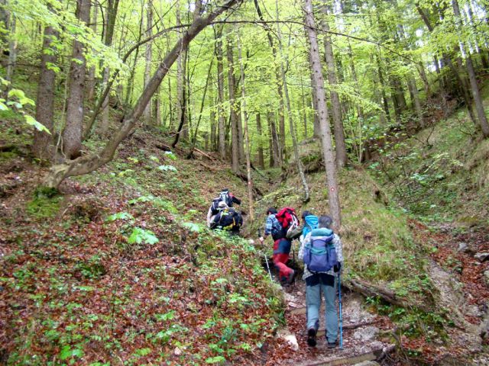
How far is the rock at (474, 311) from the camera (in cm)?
664.5
